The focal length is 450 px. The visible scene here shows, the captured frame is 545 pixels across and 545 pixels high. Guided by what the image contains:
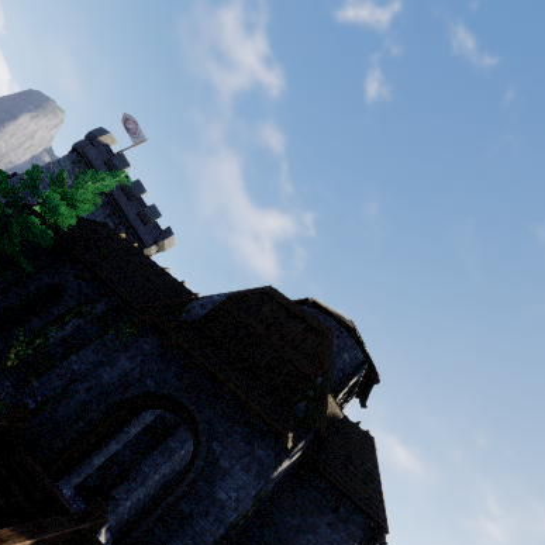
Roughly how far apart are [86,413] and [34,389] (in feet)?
15.4

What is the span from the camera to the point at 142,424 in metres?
16.7

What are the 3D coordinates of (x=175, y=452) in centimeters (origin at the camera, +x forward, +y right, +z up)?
(2068, -440, -823)

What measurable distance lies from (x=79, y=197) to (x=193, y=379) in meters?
10.1

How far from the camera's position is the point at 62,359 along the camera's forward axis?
17731mm

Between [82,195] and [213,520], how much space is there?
14.3 meters

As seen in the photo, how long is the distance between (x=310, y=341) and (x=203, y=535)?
6653mm

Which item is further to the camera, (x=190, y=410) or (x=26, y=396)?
(x=26, y=396)

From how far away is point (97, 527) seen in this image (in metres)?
9.20

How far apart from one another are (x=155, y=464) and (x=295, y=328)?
10039 millimetres

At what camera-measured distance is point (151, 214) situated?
4143 centimetres

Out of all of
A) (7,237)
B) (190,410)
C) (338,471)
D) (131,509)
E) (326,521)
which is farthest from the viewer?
(131,509)

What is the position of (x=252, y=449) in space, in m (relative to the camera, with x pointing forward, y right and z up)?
(12.68, -0.54, -5.01)

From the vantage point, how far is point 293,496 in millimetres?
14728

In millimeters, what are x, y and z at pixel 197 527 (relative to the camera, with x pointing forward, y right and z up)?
(11316, -1860, -6405)

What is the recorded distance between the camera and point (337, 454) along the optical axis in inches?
627

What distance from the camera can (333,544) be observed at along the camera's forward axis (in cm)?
1382

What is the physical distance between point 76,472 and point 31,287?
28.7ft

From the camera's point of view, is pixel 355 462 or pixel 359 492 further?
pixel 355 462

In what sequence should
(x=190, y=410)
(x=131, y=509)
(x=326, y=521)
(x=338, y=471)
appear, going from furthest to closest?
1. (x=131, y=509)
2. (x=338, y=471)
3. (x=326, y=521)
4. (x=190, y=410)

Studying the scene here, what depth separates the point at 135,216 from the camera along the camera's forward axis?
1620 inches

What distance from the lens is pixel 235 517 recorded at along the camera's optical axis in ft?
37.8
